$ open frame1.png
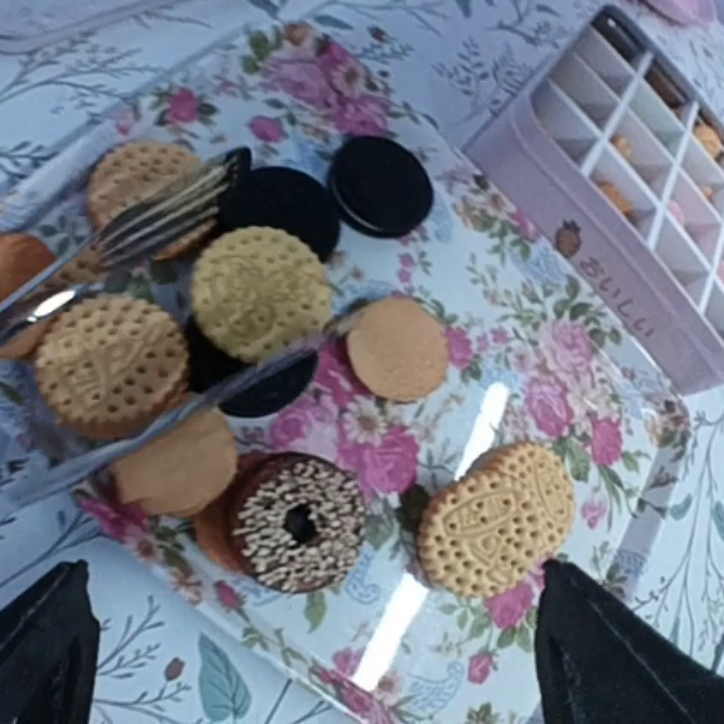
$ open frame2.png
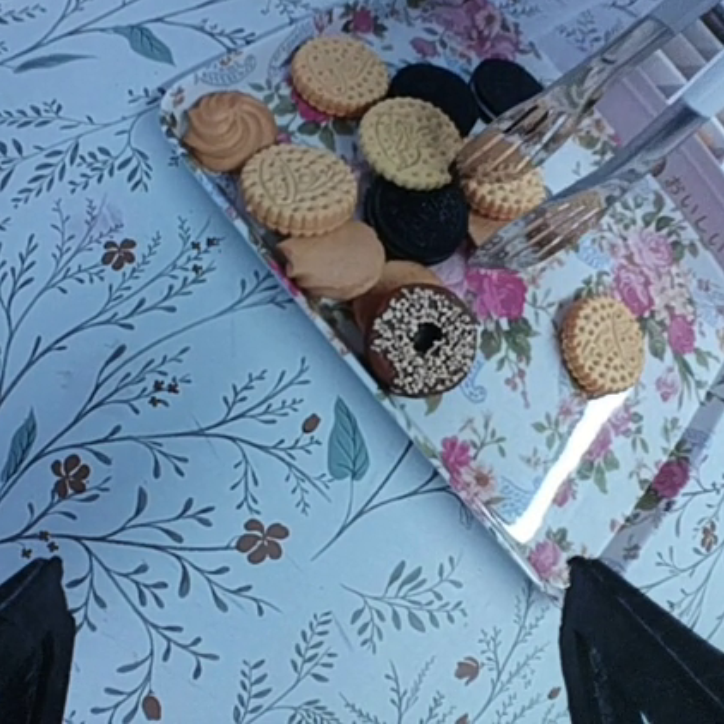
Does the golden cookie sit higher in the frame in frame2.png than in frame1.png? Yes
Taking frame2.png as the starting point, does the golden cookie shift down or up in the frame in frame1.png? Down
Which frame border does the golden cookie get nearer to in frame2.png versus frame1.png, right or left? Right
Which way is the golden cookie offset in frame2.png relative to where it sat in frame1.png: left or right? Right
